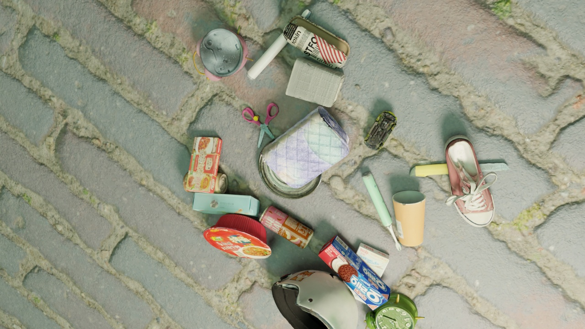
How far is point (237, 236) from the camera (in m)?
1.125
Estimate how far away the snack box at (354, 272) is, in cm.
109.6
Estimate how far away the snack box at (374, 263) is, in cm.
113.6
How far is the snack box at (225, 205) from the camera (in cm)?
116.7
